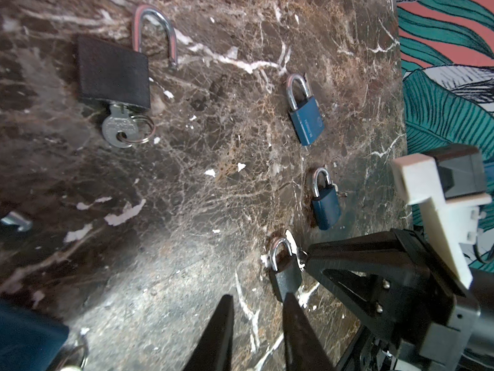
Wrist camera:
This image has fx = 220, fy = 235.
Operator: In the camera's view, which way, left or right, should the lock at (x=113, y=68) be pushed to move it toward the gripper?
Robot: right
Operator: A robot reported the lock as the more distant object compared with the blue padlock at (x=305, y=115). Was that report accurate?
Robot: no
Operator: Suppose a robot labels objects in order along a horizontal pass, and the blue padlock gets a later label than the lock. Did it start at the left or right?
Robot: left
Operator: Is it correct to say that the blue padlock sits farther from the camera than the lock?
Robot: yes
